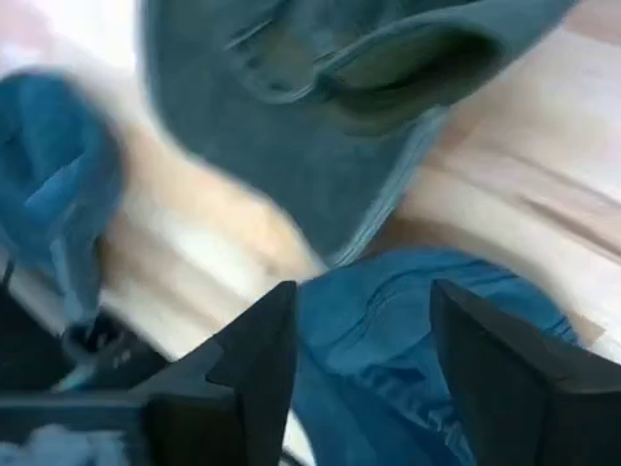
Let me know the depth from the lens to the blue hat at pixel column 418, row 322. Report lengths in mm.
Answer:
Its depth is about 228mm.
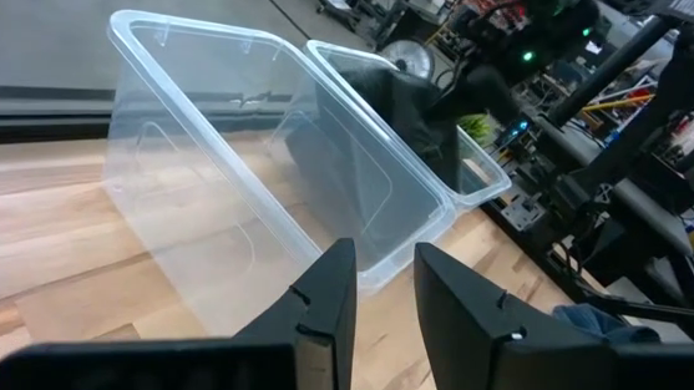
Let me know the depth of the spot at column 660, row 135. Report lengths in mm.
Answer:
Its depth is about 577mm.
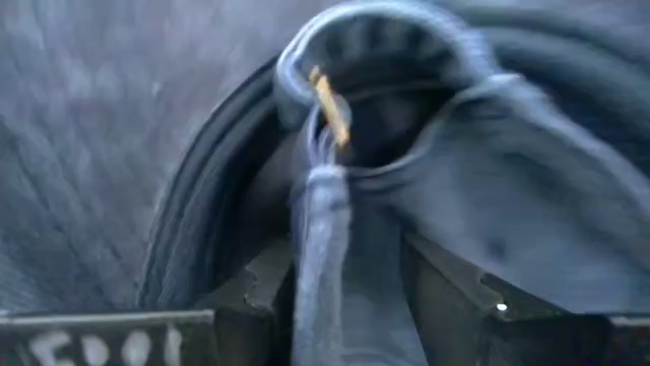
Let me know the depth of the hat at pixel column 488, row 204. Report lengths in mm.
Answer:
Its depth is about 135mm.
